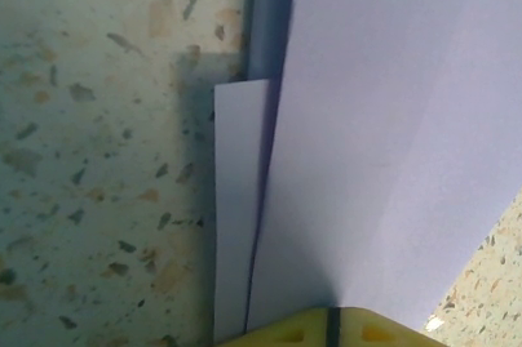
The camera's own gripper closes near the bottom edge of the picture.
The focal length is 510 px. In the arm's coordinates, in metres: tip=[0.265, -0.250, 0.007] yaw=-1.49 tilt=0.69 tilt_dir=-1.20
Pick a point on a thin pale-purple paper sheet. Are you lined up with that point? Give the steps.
Thin pale-purple paper sheet: pixel (428, 76)
Going straight down, the gripper lands at: (324, 332)
Offset right in the image ≈ 0.020 m
Offset up in the image ≈ 0.047 m
Image right, in the arm's axes = (cos(yaw), sin(yaw)) = (cos(-1.49), sin(-1.49)) = (0.081, -0.997)
Image up, in the arm's axes = (-sin(yaw), cos(yaw)) = (0.997, 0.081)
Move = offset right · image right + offset up · image up = 0.020 · (0.081, -0.997) + 0.047 · (0.997, 0.081) = (0.048, -0.016) m
New position = tip + move = (0.265, -0.250) + (0.048, -0.016) = (0.313, -0.266) m
Distance to move = √(0.048² + (-0.016)²) = 0.051 m
Lined up (within 0.02 m)? 0.051 ≥ 0.02, so no
